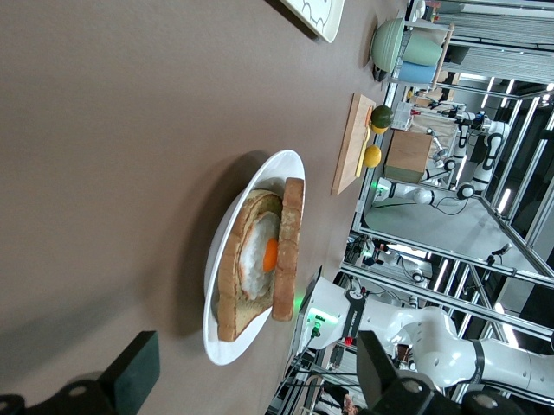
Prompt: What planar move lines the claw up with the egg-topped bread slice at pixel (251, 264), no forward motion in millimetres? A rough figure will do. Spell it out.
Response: Left: sixteen millimetres, then up: zero millimetres.

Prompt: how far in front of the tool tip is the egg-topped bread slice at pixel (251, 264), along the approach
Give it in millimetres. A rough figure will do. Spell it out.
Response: One hundred forty-five millimetres.

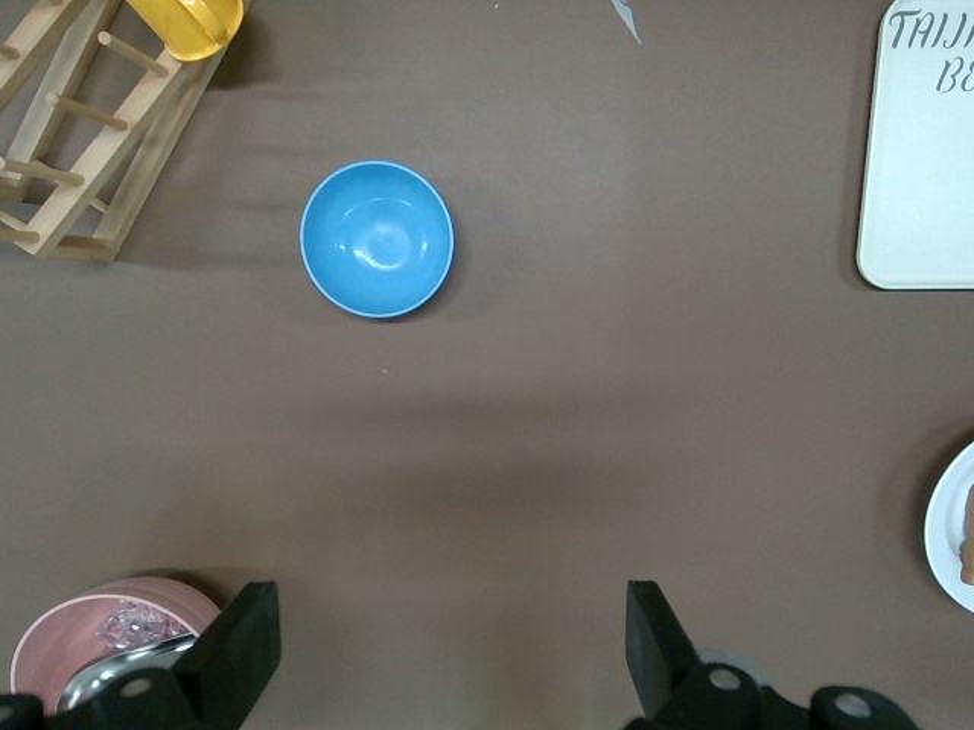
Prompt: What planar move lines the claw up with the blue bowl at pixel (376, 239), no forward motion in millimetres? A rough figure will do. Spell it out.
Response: Left: ninety-eight millimetres, then up: one hundred fifty-one millimetres.

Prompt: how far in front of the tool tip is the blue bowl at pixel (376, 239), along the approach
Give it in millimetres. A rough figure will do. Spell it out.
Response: Three hundred ninety-eight millimetres.

